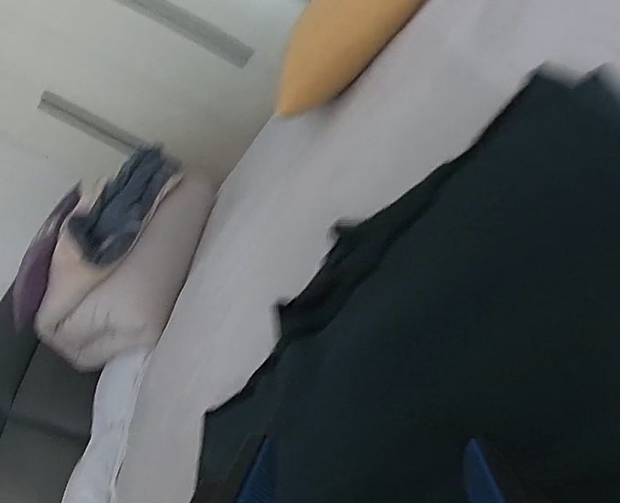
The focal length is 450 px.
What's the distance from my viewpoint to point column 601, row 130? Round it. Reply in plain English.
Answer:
I'd estimate 0.16 meters.
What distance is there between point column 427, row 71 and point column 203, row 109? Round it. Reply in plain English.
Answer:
Roughly 1.85 meters in a straight line.
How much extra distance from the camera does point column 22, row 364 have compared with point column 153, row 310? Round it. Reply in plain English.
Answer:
Point column 22, row 364 is farther by 0.19 meters.
